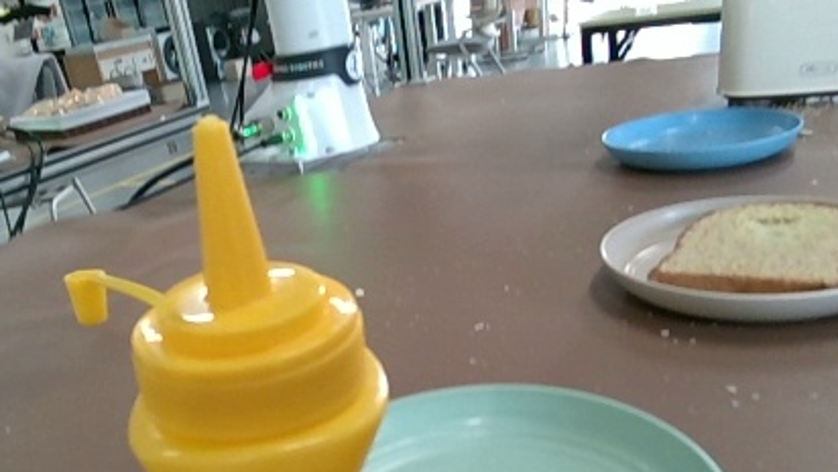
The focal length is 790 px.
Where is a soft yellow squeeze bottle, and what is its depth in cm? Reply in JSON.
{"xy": [263, 387], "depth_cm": 11.4}
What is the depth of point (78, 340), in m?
0.634
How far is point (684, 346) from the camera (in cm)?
46.7
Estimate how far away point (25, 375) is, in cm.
58.7
